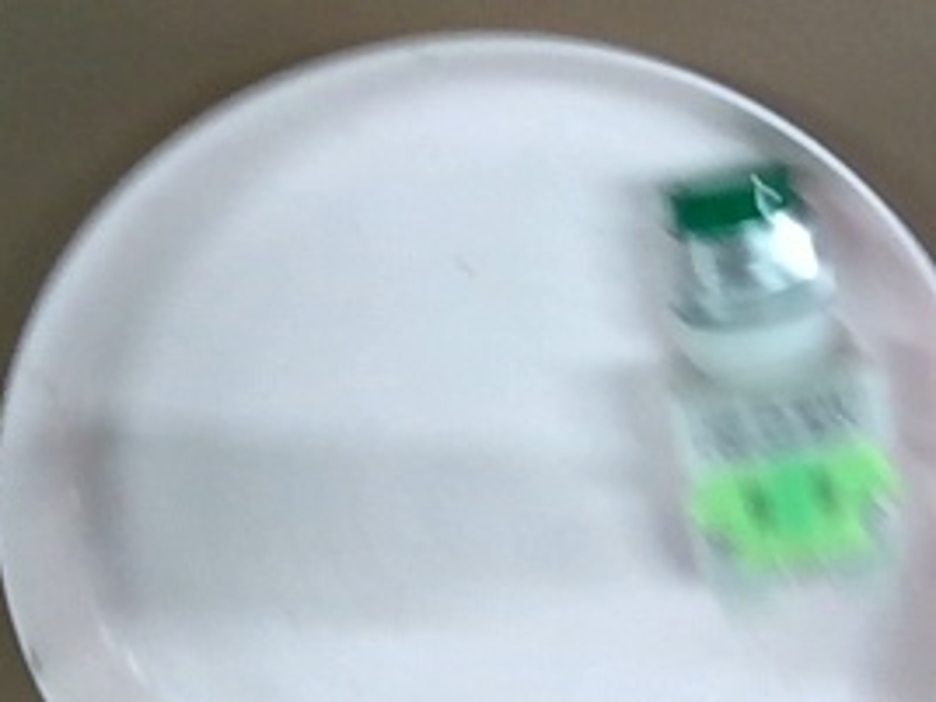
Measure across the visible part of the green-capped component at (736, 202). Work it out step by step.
Actual span ≈ 2.1 cm
Endpoints: (673, 216), (793, 190)
Span in pixels = sqrt((793 - 673)^2 + (216 - 190)^2) = 123 px
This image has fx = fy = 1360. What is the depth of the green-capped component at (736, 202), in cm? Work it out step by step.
Depth = focal length * actual span / span in pixels = 1360 * 2.1 / 123 = 23.2 cm
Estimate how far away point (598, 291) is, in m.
0.253
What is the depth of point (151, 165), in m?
0.232
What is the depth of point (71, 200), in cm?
24.8
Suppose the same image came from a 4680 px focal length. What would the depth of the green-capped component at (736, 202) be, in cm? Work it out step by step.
Depth = focal length * actual span / span in pixels = 4680 * 2.1 / 123 = 79.9 cm
